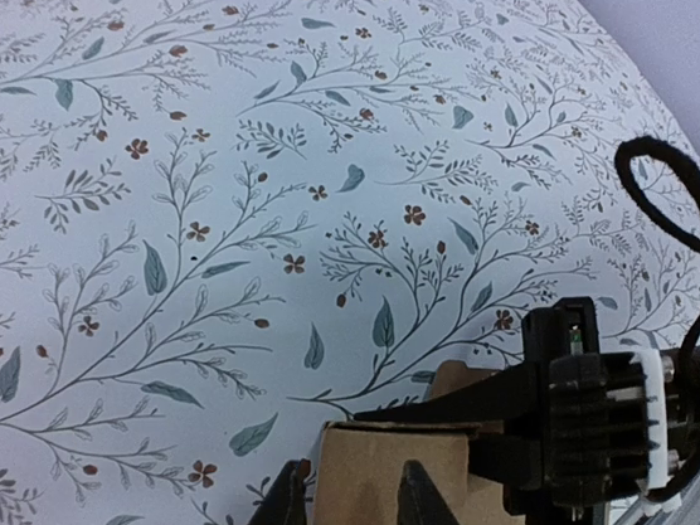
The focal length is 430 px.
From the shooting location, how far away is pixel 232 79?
0.306 metres

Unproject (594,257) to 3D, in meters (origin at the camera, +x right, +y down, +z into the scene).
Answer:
(0.213, -0.004, 0.332)

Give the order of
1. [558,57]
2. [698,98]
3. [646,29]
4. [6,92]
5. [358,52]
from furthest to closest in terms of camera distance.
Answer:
[646,29] → [698,98] → [558,57] → [358,52] → [6,92]

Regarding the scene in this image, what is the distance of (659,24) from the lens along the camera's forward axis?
51.7cm

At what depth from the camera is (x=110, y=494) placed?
0.179m

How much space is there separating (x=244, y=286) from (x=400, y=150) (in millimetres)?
159

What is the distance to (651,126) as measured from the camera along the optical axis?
0.469 meters

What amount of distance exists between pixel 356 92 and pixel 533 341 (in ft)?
0.829

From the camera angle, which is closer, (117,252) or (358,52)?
(117,252)

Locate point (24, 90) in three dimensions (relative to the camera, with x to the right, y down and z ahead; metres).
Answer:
(-0.260, -0.137, 0.256)

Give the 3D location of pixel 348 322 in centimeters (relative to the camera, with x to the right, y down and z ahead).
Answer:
(-0.1, 3.6, 25.3)

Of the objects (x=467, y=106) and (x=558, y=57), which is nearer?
(x=467, y=106)

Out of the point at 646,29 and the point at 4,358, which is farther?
the point at 646,29

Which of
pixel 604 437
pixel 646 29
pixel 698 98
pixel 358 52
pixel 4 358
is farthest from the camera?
pixel 646 29

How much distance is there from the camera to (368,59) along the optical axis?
35.3cm

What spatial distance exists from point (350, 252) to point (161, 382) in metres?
0.139

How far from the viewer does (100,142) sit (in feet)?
0.842

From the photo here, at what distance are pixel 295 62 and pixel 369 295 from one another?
206 millimetres

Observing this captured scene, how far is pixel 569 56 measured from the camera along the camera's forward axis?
47.2 cm

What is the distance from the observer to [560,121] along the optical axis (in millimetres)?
398

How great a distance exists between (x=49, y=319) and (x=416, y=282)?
0.750ft

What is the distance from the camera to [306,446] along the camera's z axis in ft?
0.718

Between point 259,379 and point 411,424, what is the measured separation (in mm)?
109
